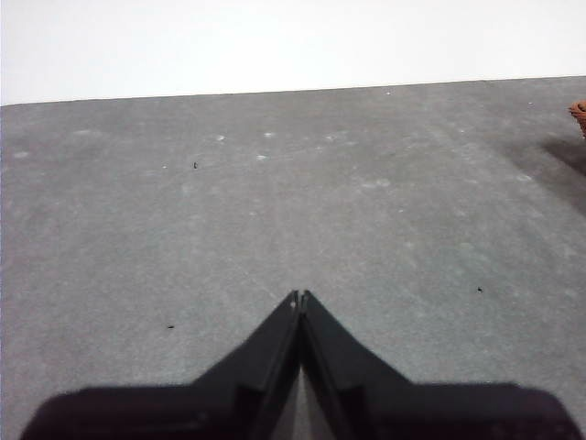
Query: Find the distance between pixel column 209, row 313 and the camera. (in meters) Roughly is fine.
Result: around 0.28 m
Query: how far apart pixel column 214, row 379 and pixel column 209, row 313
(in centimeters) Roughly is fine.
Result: around 21 cm
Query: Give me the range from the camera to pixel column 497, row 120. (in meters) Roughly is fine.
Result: around 0.60 m
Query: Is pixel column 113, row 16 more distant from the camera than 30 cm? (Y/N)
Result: Y
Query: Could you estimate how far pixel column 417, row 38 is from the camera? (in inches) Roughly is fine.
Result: around 28 in
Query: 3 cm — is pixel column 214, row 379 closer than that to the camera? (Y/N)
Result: N
